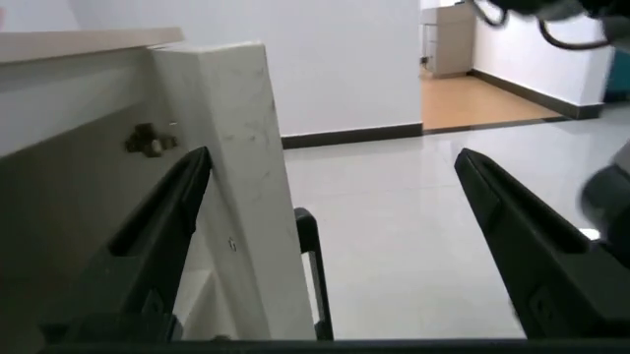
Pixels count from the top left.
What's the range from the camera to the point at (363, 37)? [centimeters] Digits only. 159.1
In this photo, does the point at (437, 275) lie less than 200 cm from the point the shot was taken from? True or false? true
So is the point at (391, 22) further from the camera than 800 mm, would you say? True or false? true
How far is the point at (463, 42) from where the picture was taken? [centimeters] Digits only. 314.8
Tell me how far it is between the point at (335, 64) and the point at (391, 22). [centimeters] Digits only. 34.8
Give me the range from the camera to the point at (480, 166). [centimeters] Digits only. 11.4
